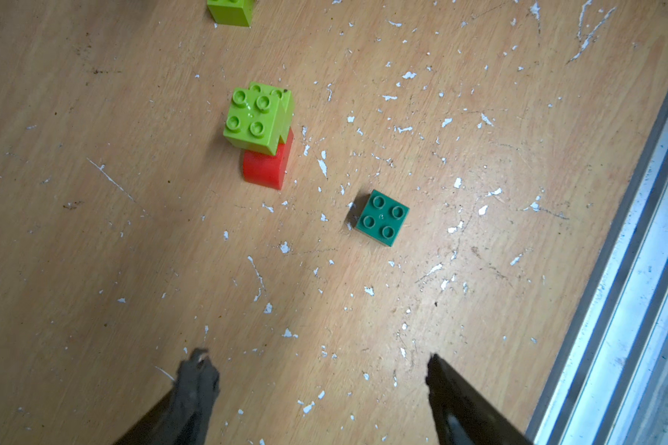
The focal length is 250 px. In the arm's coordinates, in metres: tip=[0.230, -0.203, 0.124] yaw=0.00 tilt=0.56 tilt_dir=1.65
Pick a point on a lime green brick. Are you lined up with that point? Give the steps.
Lime green brick: at (255, 116)
Where the gripper would land: (323, 305)
Gap right in the picture ~ -0.042 m
Gap up in the picture ~ 0.124 m
Picture right, in the arm's axes = (cos(yaw), sin(yaw)) = (cos(0.00), sin(0.00)) = (1.000, 0.000)
Picture up, in the arm's axes = (-sin(yaw), cos(yaw)) = (0.000, 1.000)
Move = gap right * picture right + gap up * picture up = -0.042 * (1.000, 0.000) + 0.124 * (0.000, 1.000) = (-0.042, 0.124) m
New position = tip + move = (0.230, -0.203) + (-0.042, 0.124) = (0.188, -0.079) m
Length of the move = sqrt((-0.042)**2 + 0.124**2) = 0.131 m
Lined up (within 0.02 m)? 0.131 >= 0.02, so no
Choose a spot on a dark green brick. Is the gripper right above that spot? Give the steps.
Dark green brick: at (382, 218)
Where the gripper would land: (323, 305)
Gap right in the picture ~ 0.046 m
Gap up in the picture ~ 0.066 m
Picture right, in the arm's axes = (cos(yaw), sin(yaw)) = (cos(0.00), sin(0.00)) = (1.000, 0.000)
Picture up, in the arm's axes = (-sin(yaw), cos(yaw)) = (0.000, 1.000)
Move = gap right * picture right + gap up * picture up = 0.046 * (1.000, 0.000) + 0.066 * (0.000, 1.000) = (0.046, 0.066) m
New position = tip + move = (0.230, -0.203) + (0.046, 0.066) = (0.276, -0.137) m
Length of the move = sqrt(0.046**2 + 0.066**2) = 0.080 m
Lined up (within 0.02 m)? 0.080 >= 0.02, so no
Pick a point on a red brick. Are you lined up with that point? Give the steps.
Red brick: at (264, 167)
Where the gripper would land: (323, 305)
Gap right in the picture ~ -0.045 m
Gap up in the picture ~ 0.105 m
Picture right, in the arm's axes = (cos(yaw), sin(yaw)) = (cos(0.00), sin(0.00)) = (1.000, 0.000)
Picture up, in the arm's axes = (-sin(yaw), cos(yaw)) = (0.000, 1.000)
Move = gap right * picture right + gap up * picture up = -0.045 * (1.000, 0.000) + 0.105 * (0.000, 1.000) = (-0.045, 0.105) m
New position = tip + move = (0.230, -0.203) + (-0.045, 0.105) = (0.185, -0.098) m
Length of the move = sqrt((-0.045)**2 + 0.105**2) = 0.114 m
Lined up (within 0.02 m)? 0.114 >= 0.02, so no
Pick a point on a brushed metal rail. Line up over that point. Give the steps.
Brushed metal rail: at (610, 311)
Where the gripper would land: (323, 305)
Gap right in the picture ~ 0.230 m
Gap up in the picture ~ -0.004 m
Picture right, in the arm's axes = (cos(yaw), sin(yaw)) = (cos(0.00), sin(0.00)) = (1.000, 0.000)
Picture up, in the arm's axes = (-sin(yaw), cos(yaw)) = (0.000, 1.000)
Move = gap right * picture right + gap up * picture up = 0.230 * (1.000, 0.000) + (-0.004) * (0.000, 1.000) = (0.230, -0.004) m
New position = tip + move = (0.230, -0.203) + (0.230, -0.004) = (0.460, -0.207) m
Length of the move = sqrt(0.230**2 + (-0.004)**2) = 0.230 m
Lined up already (within 0.02 m)? 0.230 >= 0.02, so no
